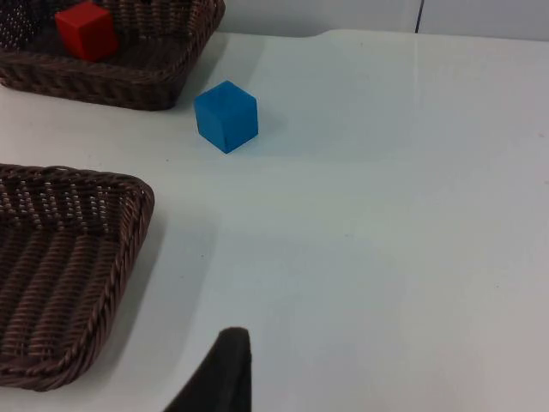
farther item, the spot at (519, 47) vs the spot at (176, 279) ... The spot at (519, 47).
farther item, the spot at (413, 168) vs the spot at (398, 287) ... The spot at (413, 168).
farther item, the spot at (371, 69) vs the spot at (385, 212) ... The spot at (371, 69).
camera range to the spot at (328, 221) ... 50.7 cm.
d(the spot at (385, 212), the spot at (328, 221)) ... 5.8 cm.
